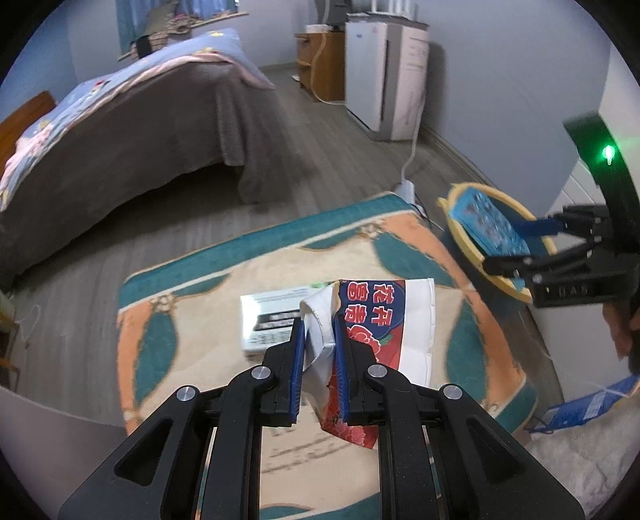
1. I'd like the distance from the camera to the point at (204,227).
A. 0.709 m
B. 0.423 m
A.
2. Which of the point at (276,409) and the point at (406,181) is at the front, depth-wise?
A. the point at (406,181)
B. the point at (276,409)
B.
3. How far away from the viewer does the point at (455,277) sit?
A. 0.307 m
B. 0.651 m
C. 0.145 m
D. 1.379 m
A.
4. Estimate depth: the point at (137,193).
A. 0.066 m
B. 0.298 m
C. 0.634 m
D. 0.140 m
C.
